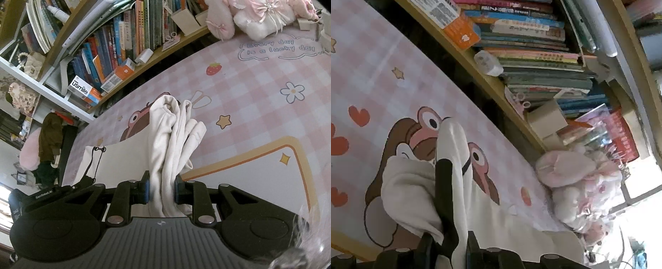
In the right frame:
What is the direct line distance between the spot at (651, 19) and the spot at (426, 137)? Give it in inches. Just the number.
18.3
Is the spot at (407, 5) less than 30 inches away from where the picture was taken?
Yep.
Pick the farther one: the spot at (628, 82) or the spot at (483, 80).
spot at (628, 82)
Which is further into the scene, the spot at (345, 138) or the spot at (655, 157)?
spot at (655, 157)
Which one's nearer, the spot at (651, 19) or the spot at (426, 137)?
spot at (426, 137)
The spot at (655, 157) and the spot at (483, 80): distance? Give it in inches. Just the number.
22.6
Could you work out the distance between the spot at (628, 82) and the spot at (345, 138)? Give it in inches. Just the number.
24.2
